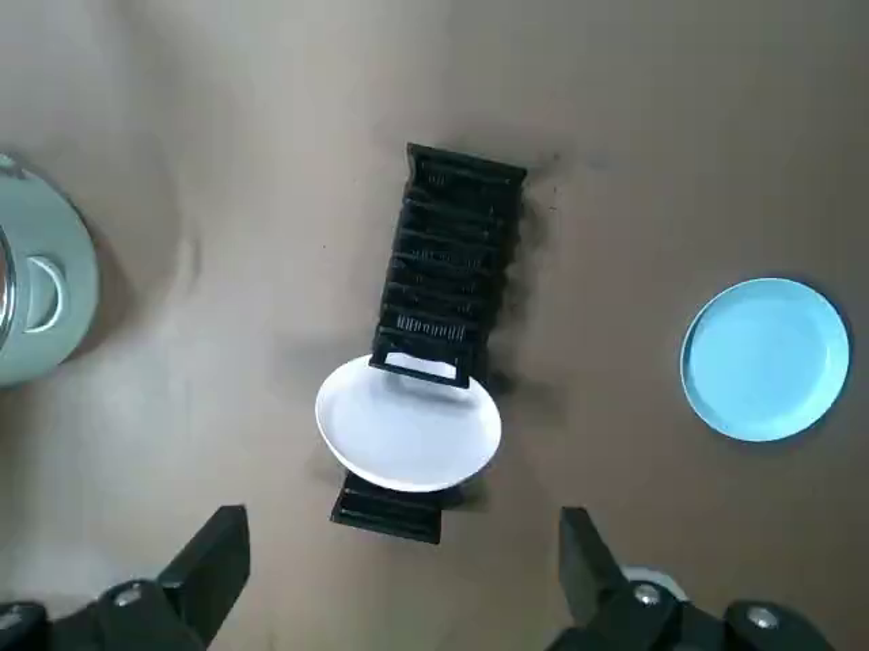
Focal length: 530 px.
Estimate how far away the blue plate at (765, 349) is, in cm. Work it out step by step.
Real size ≈ 18.4 cm
Edges: (765, 278), (765, 440)
Size in the image = 440 − 278 = 162 px
Depth = focal length × real size / size in the image = 530 × 18.4 / 162 = 60.2 cm
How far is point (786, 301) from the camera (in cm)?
57.9
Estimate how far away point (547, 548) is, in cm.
63.0
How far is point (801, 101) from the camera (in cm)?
55.9
